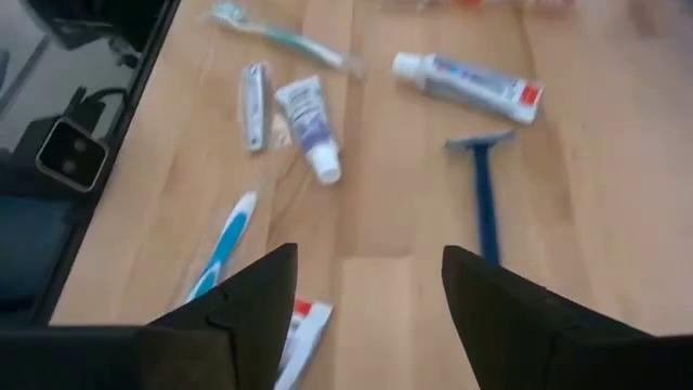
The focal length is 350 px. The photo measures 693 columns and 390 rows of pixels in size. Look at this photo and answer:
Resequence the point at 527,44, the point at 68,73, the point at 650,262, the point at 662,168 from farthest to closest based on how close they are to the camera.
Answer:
1. the point at 68,73
2. the point at 527,44
3. the point at 662,168
4. the point at 650,262

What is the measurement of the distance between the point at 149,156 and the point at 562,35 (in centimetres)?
33.3

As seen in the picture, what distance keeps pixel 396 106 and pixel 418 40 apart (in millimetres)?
69

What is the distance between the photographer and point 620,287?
0.179 m

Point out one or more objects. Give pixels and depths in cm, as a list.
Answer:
- razor (484,195): 21.0 cm
- red-capped tube (466,82): 23.6 cm

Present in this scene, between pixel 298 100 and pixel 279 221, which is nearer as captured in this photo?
pixel 279 221

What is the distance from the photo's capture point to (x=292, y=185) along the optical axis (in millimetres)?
246

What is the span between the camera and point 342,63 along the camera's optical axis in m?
0.286

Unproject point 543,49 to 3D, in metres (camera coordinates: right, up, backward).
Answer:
(0.147, 0.109, -0.257)

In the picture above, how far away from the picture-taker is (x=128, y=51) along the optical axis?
35.6 centimetres

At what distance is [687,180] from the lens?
19.6cm

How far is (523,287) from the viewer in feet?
0.245

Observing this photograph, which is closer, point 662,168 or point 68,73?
point 662,168

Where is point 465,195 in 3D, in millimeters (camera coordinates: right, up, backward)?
(75, 1, -218)

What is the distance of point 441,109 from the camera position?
0.250 m

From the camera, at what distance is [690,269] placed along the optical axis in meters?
0.177

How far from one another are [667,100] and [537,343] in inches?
9.77

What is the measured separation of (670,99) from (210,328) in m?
0.292
